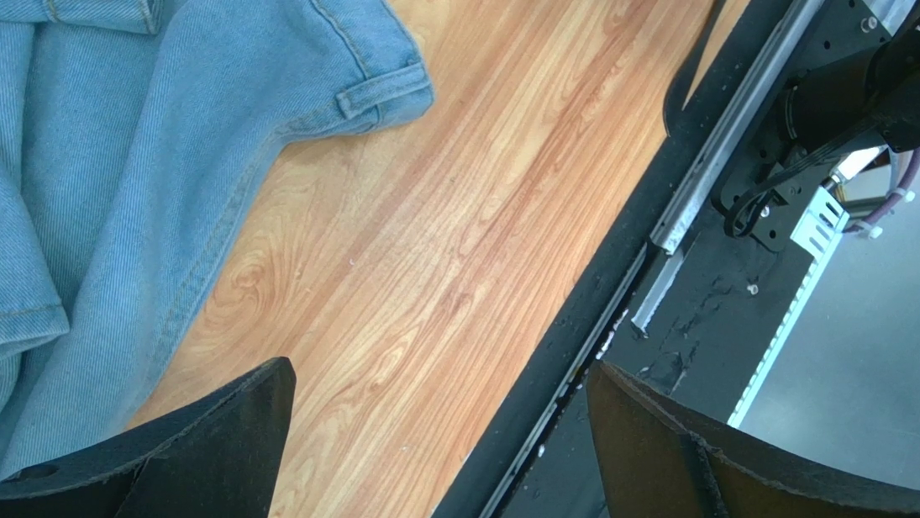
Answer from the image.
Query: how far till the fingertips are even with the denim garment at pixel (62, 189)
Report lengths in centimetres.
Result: 11.8 cm
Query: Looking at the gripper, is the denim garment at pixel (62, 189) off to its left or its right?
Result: left
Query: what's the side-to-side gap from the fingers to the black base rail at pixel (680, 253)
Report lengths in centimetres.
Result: right: 16.3 cm
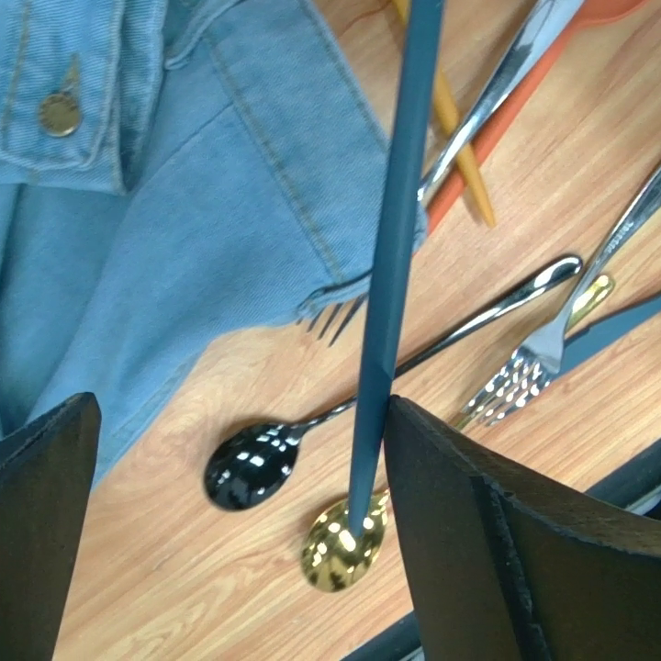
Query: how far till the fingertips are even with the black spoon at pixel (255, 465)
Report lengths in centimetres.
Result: 5.8 cm
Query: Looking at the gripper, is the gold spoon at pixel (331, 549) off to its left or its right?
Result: right
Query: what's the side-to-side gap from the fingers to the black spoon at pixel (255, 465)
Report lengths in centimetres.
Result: right: 0.6 cm
